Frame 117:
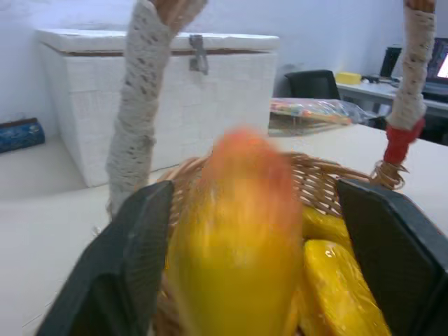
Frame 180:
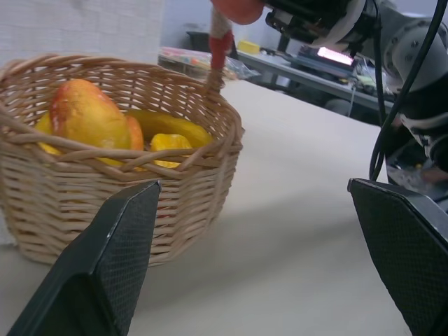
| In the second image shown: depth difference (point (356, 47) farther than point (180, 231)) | 4.7 cm. |
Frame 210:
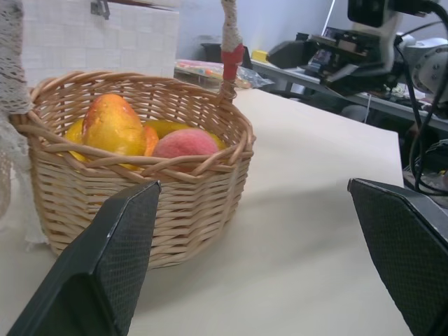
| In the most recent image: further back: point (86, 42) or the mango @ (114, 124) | Point (86, 42). |
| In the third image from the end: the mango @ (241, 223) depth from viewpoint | 10.5 cm. |
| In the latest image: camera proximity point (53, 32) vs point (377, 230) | Point (377, 230). |
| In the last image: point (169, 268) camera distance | 21.8 cm. |
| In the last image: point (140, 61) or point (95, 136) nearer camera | Point (95, 136). |
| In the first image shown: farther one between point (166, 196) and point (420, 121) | Point (420, 121). |
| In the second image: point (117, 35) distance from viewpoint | 46.1 cm. |
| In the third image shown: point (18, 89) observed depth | 15.8 cm. |
